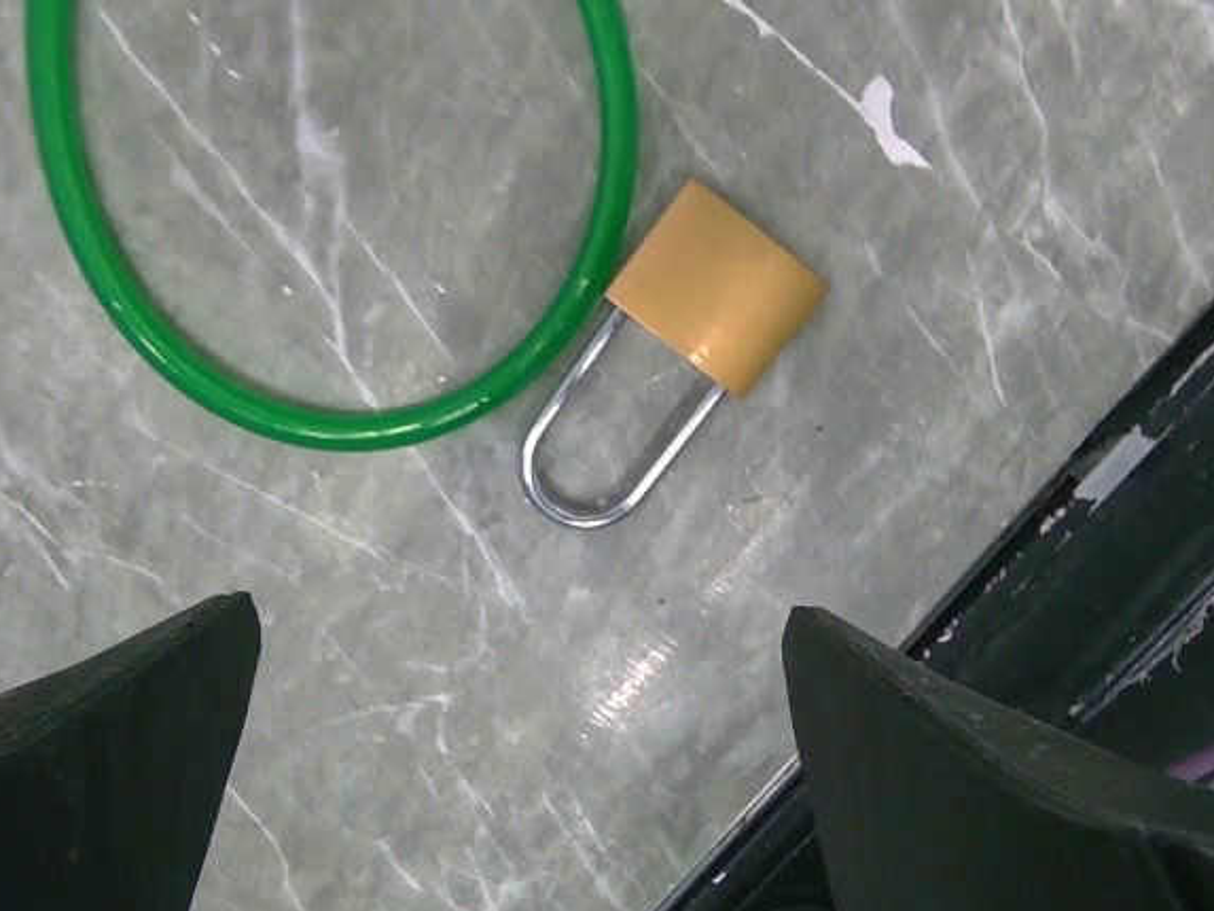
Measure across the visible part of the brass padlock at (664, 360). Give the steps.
True size ≈ 11.4 cm
Edges: (547, 518), (761, 231)
Size in the image = √((761 - 547)² + (518 - 231)²) = 358 px
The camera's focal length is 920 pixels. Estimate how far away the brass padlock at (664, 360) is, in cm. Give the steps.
Depth = focal length · true size / size in the image = 920 · 11.4 / 358 = 29.3 cm
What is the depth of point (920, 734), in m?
0.093
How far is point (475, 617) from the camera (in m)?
0.328
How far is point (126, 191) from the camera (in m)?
0.293
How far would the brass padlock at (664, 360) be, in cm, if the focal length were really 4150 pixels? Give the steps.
Depth = focal length · true size / size in the image = 4150 · 11.4 / 358 = 132.2 cm
